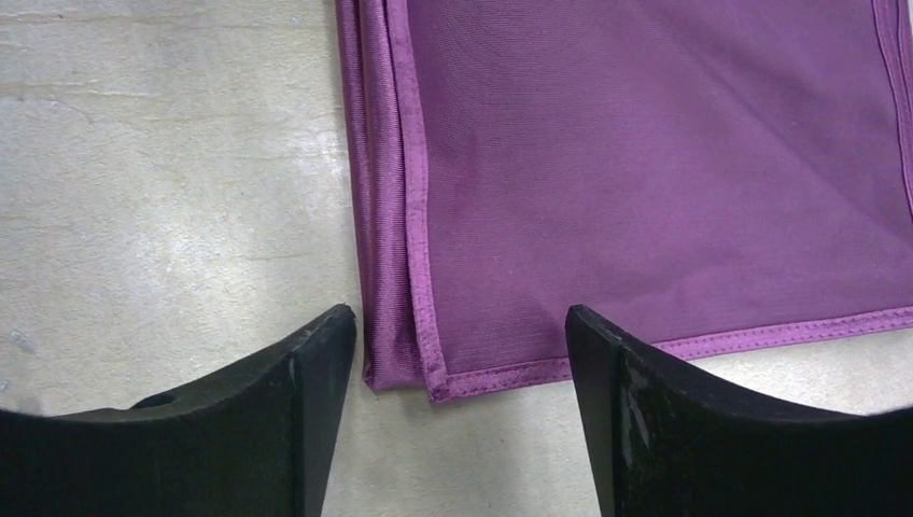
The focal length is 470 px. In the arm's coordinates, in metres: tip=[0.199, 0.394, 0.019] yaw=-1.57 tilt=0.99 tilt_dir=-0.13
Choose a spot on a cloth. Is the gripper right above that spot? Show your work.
Cloth: at (632, 156)
Where the gripper would land: (454, 313)
Offset right in the picture ≈ 0.068 m
Offset up in the picture ≈ 0.059 m
Picture right, in the arm's axes = (cos(yaw), sin(yaw)) = (cos(-1.57), sin(-1.57)) = (0.001, -1.000)
Picture up, in the arm's axes = (-sin(yaw), cos(yaw)) = (1.000, 0.001)
Move = offset right · picture right + offset up · picture up = 0.068 · (0.001, -1.000) + 0.059 · (1.000, 0.001) = (0.059, -0.068) m
New position = tip + move = (0.199, 0.394) + (0.059, -0.068) = (0.258, 0.326) m
Distance to move = √(0.059² + (-0.068)²) = 0.090 m
Lined up (within 0.02 m)? 0.090 ≥ 0.02, so no
